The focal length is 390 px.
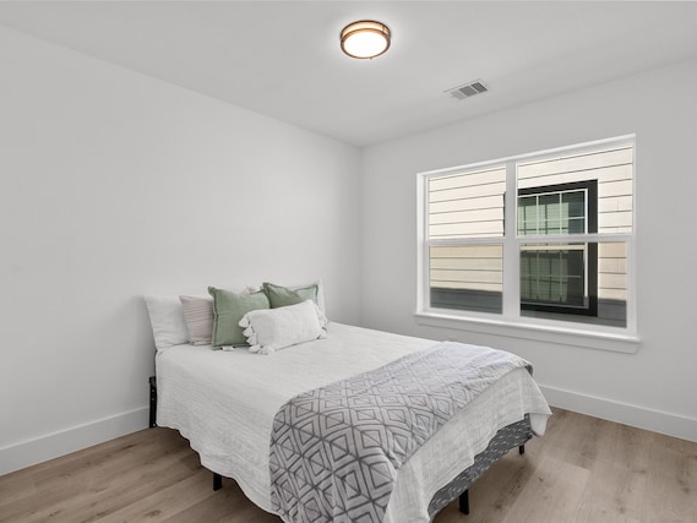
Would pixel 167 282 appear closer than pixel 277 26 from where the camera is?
No

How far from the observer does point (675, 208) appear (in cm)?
267

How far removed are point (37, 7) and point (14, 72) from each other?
0.42m

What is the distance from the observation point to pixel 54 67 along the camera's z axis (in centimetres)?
234

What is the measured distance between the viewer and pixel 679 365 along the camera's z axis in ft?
8.78

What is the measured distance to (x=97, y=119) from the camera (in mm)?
2506

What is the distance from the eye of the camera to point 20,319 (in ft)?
7.29

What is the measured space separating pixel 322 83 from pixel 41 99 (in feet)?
5.93

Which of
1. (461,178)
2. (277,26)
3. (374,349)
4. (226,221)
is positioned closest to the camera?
(277,26)

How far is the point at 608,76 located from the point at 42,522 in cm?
432

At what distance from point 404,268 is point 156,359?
2539 millimetres

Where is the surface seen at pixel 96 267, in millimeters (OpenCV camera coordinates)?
(-1658, 40, 2498)

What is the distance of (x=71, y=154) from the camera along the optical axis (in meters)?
2.40

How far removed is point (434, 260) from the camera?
413cm

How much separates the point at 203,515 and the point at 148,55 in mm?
2701

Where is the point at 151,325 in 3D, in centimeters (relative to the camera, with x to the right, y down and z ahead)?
(-142, 46, 275)

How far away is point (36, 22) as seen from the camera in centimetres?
214

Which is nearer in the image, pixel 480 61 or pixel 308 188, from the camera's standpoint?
pixel 480 61

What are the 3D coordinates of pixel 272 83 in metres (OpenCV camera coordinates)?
(-0.57, -1.34, 2.89)

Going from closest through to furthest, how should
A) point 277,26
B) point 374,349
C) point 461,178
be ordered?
point 277,26 → point 374,349 → point 461,178

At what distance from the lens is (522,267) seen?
3501mm

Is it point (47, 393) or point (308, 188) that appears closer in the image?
point (47, 393)

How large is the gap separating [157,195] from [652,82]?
361 cm
